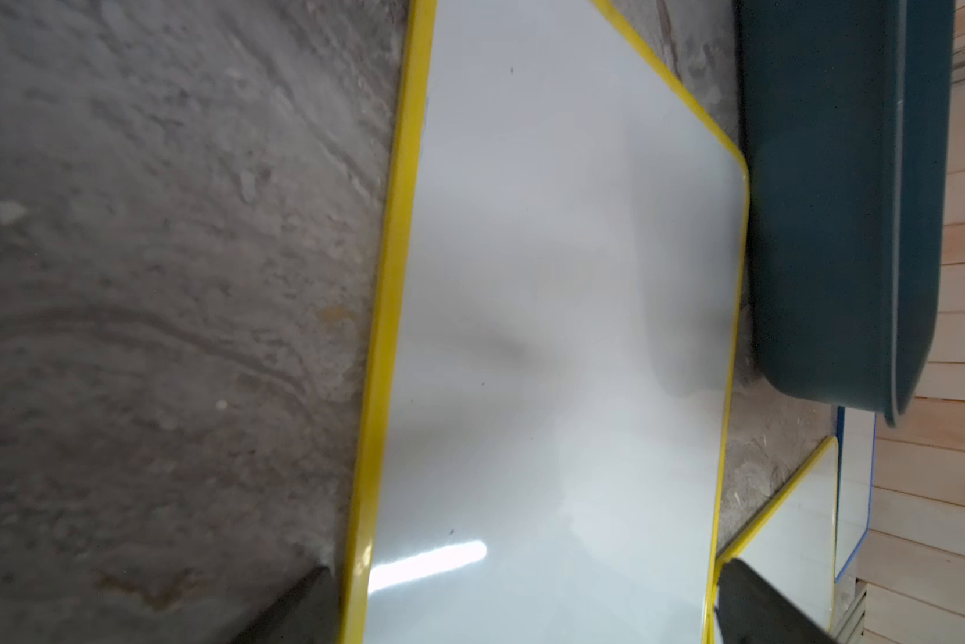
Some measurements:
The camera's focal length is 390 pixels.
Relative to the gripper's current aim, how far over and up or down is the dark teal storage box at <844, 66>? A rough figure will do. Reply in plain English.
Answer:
14 centimeters right and 12 centimeters up, then it's aligned.
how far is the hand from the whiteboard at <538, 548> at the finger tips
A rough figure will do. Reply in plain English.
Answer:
The whiteboard at <538, 548> is 5 centimeters away.
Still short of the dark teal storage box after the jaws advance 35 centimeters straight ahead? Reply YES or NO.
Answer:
NO
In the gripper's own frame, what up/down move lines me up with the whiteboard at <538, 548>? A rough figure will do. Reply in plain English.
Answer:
For the arm to point straight at the whiteboard at <538, 548>, its up/down shift in the gripper's frame is 3 centimeters down.
